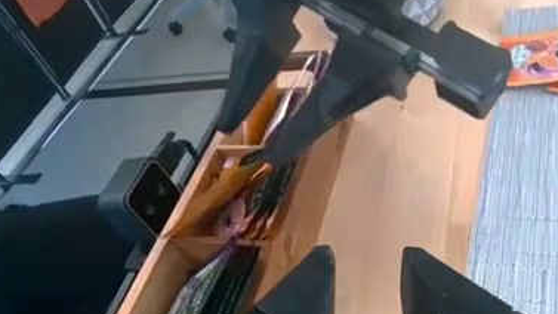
Operator: How far must I translate sideways so my jaws align with the orange sachet at column 555, row 57?
Robot: Around 167 mm right.
Operator: From the wrist camera's point of view, how high or low is the orange sachet at column 555, row 57 relative to the gripper's aim?
Robot: 29 mm up in the tool frame.
Operator: The orange sachet at column 555, row 57: how far in front of the fingers, along the direction the hand points?
Robot: Around 287 mm forward.
